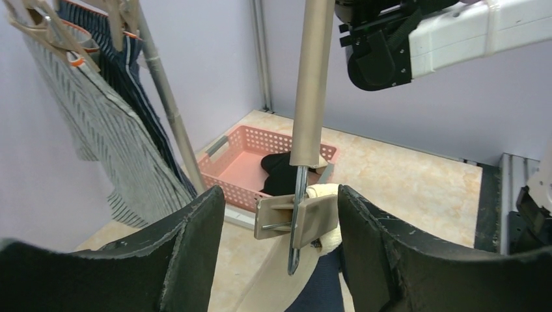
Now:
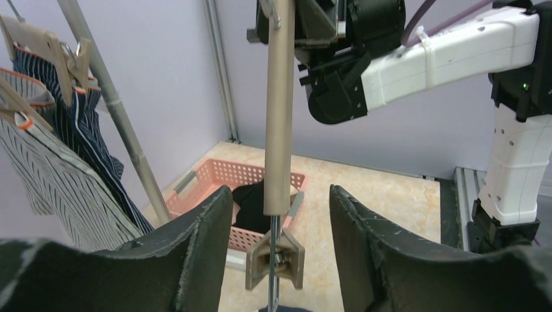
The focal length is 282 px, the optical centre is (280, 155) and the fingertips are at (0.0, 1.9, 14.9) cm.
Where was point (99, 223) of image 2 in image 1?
[138, 166]
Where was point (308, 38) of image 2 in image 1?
out of view
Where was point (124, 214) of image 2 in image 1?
[162, 158]
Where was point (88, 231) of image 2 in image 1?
[128, 173]
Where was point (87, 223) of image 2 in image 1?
[127, 165]
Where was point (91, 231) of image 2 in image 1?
[130, 174]
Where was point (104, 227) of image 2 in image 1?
[142, 169]
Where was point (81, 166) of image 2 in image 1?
[125, 108]
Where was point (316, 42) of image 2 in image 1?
out of view
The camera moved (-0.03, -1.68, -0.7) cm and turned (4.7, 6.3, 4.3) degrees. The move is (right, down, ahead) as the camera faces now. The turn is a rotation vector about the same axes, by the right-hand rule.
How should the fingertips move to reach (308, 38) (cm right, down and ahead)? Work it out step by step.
In image 1: out of view, so can't triangulate
Depth: about 20.2 cm
Right of the camera = (x - centre x) * depth / focal length = (308 - 280) * 20.2 / 282 = 2.0 cm
Down from the camera = (y - centre y) * depth / focal length = (38 - 155) * 20.2 / 282 = -8.4 cm
Offset = (right, down, depth) - fingertips = (2.0, -8.4, 20.2) - (0.0, 1.9, 14.9) = (2.0, -10.3, 5.3) cm
Would the fingertips close on that exact spot? no
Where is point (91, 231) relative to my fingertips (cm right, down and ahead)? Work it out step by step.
In image 1: (130, 174)
Lens distortion: too large to triangulate
Depth: about 27.8 cm
Right of the camera: about -18.9 cm
Down from the camera: about 7.6 cm
Offset = (right, down, depth) - fingertips = (-18.9, 7.6, 27.8) - (0.0, 1.9, 14.9) = (-18.9, 5.7, 12.9) cm
Would the fingertips close on that exact spot? no
